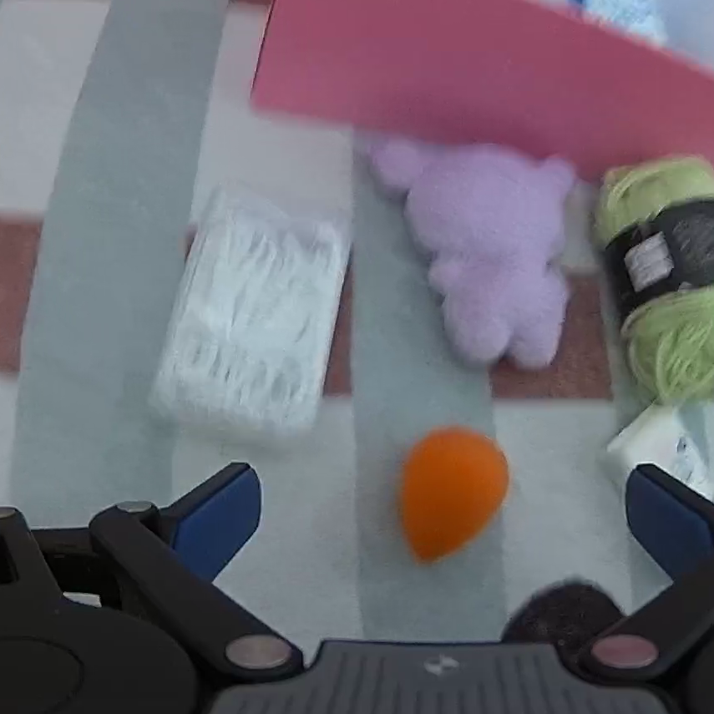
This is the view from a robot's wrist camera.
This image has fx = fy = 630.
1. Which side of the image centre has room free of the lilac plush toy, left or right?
left
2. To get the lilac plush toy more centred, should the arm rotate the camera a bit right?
yes
